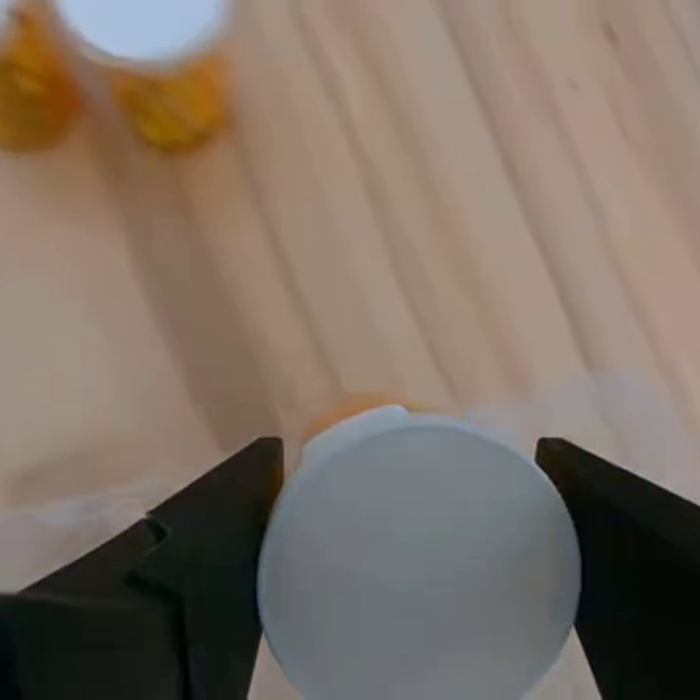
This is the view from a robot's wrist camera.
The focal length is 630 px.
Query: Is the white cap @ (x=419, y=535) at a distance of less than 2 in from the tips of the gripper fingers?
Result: yep
